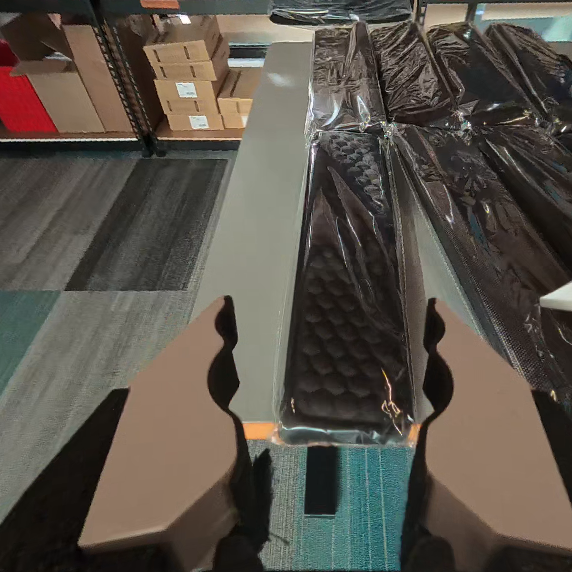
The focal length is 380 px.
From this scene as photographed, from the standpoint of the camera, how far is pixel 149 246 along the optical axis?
5.515 ft

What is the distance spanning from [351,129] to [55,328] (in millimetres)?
1308

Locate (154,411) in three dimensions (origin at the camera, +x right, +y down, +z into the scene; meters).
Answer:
(-0.028, 0.028, 0.085)

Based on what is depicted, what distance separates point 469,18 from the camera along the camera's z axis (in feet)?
7.169

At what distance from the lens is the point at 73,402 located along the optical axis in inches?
47.14

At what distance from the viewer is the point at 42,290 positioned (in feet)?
5.089

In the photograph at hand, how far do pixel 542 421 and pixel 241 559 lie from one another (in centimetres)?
6.6

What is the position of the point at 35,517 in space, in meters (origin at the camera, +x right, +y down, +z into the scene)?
(-0.041, 0.039, 0.064)

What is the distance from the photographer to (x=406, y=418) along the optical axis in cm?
23.1

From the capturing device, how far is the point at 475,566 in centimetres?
5.7

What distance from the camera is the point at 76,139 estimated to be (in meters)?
2.140

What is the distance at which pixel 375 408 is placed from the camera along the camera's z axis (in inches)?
9.18

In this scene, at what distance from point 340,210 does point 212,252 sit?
0.131 m

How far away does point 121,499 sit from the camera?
65mm

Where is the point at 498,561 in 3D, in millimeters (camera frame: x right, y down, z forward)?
(34, 44, 52)
